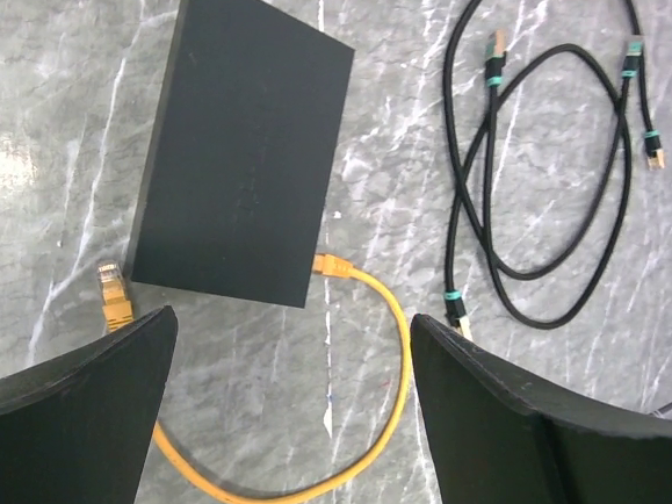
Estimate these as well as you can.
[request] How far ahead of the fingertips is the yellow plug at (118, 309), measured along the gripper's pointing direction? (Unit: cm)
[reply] About 4.5cm
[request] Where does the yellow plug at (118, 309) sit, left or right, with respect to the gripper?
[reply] Left
